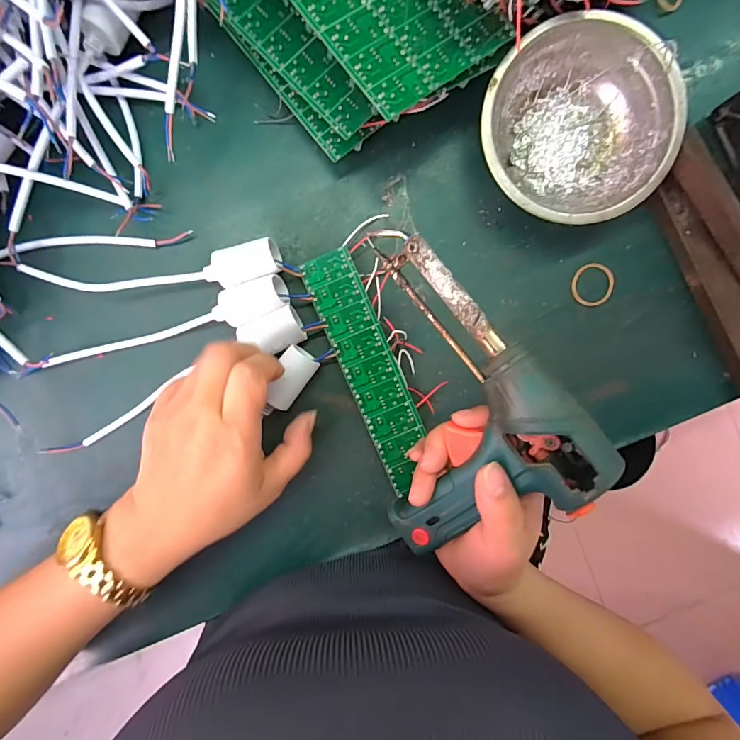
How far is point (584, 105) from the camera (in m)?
0.268
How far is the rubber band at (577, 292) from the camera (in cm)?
31.7
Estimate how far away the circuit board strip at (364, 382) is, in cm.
31.2
